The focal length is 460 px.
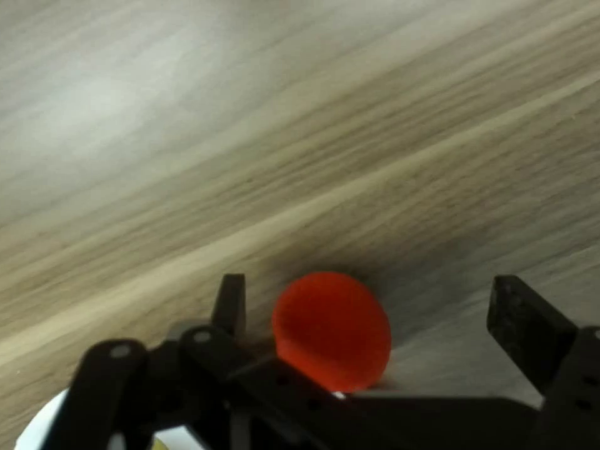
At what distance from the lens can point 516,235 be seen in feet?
0.601

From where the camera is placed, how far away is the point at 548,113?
0.169 m

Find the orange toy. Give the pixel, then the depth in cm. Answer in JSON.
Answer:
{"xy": [331, 332], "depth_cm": 16.0}

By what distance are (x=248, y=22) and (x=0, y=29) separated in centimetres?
9.6

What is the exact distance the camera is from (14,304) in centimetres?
20.6

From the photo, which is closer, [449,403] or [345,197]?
[449,403]

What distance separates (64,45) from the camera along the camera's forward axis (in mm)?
172

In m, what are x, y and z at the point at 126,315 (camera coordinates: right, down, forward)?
(-0.079, 0.041, 0.204)

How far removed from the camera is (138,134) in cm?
18.0

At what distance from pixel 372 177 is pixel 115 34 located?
0.365 ft

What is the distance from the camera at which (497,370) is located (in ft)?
0.658

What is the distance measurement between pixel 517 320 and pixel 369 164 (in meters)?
0.075

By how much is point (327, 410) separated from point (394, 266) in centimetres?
11.4

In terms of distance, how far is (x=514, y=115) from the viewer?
0.558ft

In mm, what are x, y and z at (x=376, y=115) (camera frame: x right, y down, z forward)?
(29, -41, 173)

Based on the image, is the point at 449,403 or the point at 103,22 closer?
the point at 449,403

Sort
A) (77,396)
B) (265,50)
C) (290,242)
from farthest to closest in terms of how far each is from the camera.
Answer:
(290,242) > (265,50) > (77,396)

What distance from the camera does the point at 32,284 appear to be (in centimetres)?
20.3
